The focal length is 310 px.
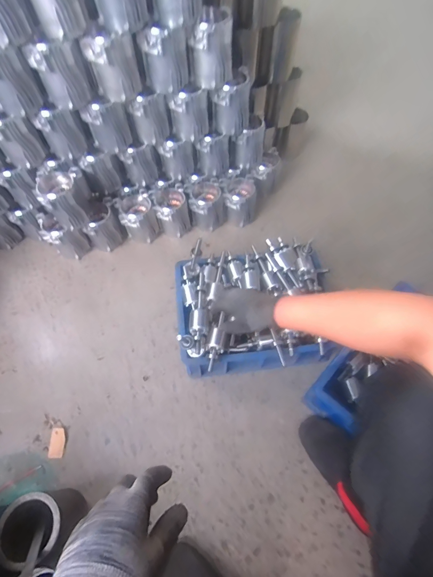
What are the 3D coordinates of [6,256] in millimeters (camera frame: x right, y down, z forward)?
(-720, -109, 1061)

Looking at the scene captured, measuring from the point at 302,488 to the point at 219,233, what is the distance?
79.7cm

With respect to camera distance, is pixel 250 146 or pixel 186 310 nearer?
pixel 186 310

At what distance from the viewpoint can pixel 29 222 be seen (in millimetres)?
1009

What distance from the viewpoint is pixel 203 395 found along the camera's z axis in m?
0.811

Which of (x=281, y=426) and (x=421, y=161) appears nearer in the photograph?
(x=281, y=426)

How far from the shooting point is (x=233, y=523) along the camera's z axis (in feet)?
2.207

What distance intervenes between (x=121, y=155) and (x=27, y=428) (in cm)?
79.0

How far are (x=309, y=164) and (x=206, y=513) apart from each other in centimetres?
138.3

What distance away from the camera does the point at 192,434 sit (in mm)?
766

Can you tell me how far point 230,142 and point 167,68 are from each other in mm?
318

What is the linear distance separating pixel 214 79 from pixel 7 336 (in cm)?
91.9

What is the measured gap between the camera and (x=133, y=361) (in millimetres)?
864

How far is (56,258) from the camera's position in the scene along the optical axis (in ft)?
3.480

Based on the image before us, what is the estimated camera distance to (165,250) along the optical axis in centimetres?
104.7

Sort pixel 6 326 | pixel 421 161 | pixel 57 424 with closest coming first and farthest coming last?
1. pixel 57 424
2. pixel 6 326
3. pixel 421 161

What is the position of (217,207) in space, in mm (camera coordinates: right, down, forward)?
(5, -277, 1055)

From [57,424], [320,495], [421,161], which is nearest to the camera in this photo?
[320,495]

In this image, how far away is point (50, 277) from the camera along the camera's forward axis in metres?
1.010

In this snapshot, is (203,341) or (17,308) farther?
(17,308)

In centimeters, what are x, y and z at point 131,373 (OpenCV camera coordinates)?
(-23.3, 23.3, 84.7)

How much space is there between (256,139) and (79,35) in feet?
1.743

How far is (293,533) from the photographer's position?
2.179 ft
